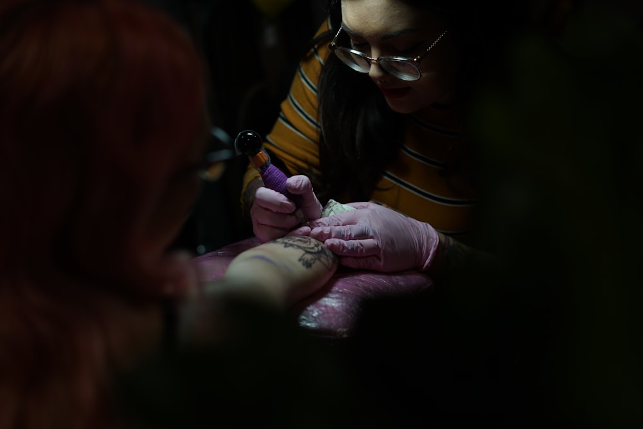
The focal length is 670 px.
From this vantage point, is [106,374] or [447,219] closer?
[106,374]

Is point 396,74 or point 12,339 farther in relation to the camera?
point 396,74

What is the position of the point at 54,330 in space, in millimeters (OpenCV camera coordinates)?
(-218, 95, 547)

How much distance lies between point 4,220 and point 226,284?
197mm

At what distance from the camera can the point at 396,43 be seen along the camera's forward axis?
1166mm

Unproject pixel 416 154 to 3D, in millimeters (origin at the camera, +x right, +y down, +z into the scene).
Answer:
(195, -124, 1371)

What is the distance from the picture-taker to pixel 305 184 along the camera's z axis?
1.14 meters

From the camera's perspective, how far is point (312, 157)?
1470 millimetres

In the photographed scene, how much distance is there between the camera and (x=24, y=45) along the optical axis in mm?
550

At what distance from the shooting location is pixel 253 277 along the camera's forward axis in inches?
36.3

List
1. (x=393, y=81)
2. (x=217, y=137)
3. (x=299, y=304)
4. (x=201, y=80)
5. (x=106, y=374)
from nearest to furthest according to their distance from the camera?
(x=106, y=374)
(x=201, y=80)
(x=217, y=137)
(x=299, y=304)
(x=393, y=81)

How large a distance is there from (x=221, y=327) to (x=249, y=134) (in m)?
0.78

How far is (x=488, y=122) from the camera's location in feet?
1.24

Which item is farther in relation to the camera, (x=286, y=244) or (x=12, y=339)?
(x=286, y=244)

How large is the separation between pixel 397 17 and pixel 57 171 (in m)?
0.75

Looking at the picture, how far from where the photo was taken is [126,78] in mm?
556

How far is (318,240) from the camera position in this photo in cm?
117

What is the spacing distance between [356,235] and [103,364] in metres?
0.67

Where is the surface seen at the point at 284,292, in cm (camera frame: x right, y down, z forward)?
(-5, 11, 93)

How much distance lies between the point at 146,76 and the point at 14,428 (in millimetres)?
302

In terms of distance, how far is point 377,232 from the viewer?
116 cm

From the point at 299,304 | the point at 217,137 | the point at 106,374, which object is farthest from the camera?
the point at 299,304

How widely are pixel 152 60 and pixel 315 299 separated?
22.2 inches
